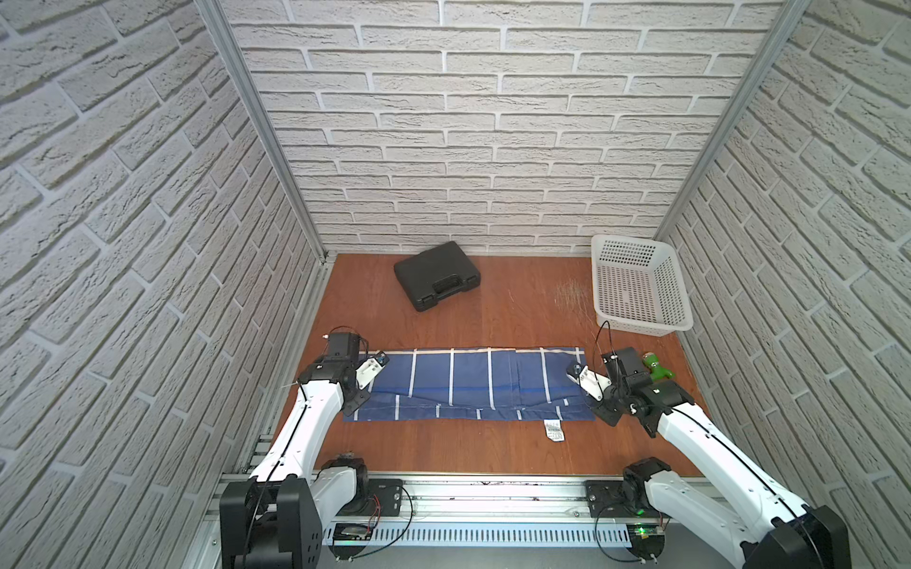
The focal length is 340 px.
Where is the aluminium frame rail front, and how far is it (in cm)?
(400, 503), 74.6 cm
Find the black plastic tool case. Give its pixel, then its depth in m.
(435, 273), 1.132 m
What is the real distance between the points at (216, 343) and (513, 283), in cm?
82.6
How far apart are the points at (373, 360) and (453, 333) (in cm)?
29.9
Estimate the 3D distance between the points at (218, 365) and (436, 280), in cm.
58.8
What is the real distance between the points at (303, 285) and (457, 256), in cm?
53.4
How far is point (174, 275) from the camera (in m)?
0.634
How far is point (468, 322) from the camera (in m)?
1.053
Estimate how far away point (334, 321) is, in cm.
105.7
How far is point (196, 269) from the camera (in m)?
0.689
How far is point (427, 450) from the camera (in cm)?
82.3
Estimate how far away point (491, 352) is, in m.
0.957
